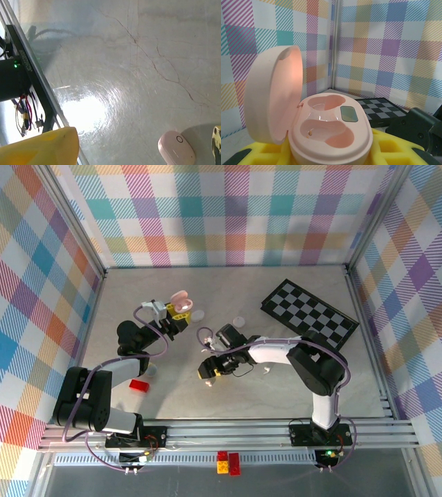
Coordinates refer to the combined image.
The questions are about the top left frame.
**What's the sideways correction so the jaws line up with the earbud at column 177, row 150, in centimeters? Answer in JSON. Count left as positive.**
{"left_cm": -1.8}

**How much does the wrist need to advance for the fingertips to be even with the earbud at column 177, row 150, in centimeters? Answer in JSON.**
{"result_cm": 1.0}

